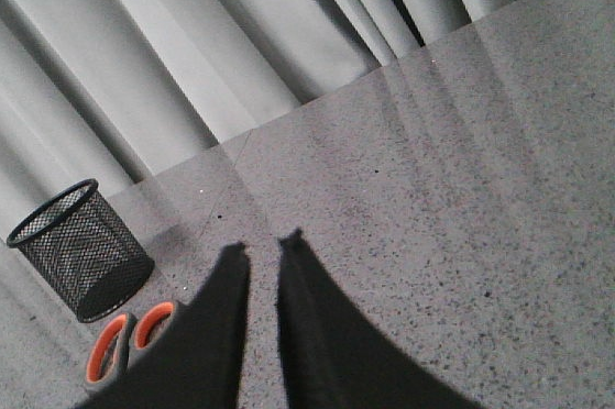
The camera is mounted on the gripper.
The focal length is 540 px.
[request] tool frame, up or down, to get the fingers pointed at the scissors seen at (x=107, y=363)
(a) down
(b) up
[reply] a
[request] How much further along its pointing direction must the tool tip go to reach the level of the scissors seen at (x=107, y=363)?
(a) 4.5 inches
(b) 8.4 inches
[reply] b
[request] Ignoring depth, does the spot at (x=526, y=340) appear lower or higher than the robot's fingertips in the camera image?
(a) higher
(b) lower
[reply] b
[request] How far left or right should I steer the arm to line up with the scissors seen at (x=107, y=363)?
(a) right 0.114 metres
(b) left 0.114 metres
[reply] b
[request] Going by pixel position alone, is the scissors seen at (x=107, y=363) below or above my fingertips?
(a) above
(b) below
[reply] b
